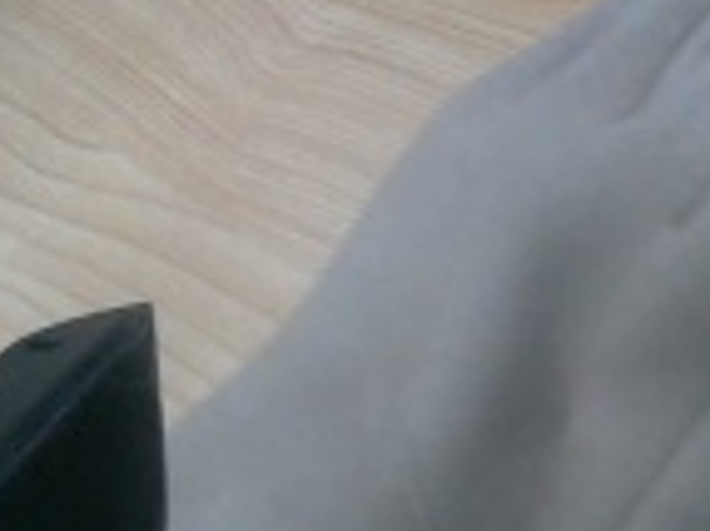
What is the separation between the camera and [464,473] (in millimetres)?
154

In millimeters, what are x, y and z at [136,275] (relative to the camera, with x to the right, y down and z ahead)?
(-44, 2, 226)

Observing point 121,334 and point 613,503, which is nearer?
point 121,334

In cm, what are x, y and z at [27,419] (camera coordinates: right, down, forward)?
(-2.3, 1.1, 7.9)

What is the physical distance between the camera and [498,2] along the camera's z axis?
0.814 feet

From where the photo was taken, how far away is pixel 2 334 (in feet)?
0.740

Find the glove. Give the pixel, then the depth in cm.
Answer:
[613,344], 16.0 cm

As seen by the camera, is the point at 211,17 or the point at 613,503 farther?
the point at 211,17

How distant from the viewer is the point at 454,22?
24.8 centimetres

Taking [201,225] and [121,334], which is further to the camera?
[201,225]

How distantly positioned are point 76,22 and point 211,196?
0.253 feet

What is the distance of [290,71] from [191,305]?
64 millimetres

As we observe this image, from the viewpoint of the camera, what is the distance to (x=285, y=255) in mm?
219

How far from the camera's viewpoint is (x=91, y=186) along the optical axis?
24.5 centimetres

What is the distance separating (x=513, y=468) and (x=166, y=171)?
0.119 meters

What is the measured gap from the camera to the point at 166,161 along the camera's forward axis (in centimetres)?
24.4

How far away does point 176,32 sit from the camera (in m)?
0.270

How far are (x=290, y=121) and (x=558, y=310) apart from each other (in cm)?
9.8
